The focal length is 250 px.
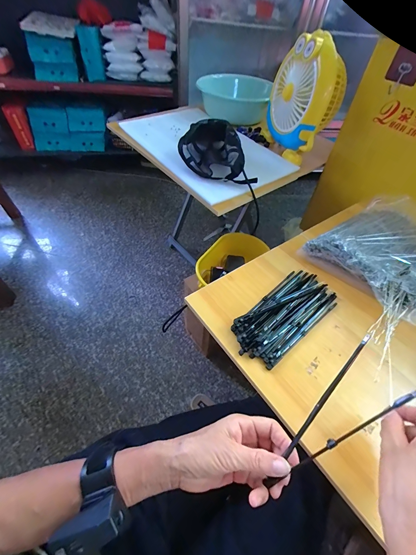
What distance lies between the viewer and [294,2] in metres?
1.227

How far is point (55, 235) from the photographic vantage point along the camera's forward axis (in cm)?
121.1

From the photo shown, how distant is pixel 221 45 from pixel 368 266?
4.679 feet

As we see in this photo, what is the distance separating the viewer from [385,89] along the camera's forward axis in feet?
1.814

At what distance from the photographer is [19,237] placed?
46.34 inches

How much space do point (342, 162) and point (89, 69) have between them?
1.379 metres

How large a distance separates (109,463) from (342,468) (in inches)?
10.23

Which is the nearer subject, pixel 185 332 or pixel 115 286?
pixel 185 332

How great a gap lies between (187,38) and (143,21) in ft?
0.878

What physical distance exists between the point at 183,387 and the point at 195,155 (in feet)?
2.356

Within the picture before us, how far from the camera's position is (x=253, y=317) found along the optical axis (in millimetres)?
384

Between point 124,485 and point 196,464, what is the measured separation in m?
0.082

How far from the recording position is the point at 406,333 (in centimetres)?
40.0

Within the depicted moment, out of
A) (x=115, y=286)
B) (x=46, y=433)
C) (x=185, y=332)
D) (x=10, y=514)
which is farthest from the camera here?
(x=115, y=286)

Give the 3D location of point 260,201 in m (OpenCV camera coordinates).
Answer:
(0.312, -0.452, 1.490)

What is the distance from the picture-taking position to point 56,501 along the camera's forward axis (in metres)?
0.259

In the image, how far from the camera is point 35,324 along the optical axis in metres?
0.917

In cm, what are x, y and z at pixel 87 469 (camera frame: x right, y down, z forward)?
(-13.1, 20.9, 27.1)

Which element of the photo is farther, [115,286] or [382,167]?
[115,286]

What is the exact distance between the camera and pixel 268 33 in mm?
1368

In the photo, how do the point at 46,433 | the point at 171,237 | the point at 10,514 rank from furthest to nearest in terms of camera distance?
the point at 171,237 > the point at 46,433 > the point at 10,514

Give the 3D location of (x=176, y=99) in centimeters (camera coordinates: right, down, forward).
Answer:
(-17.2, -97.2, 136.5)

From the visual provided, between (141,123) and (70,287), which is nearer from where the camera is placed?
(141,123)
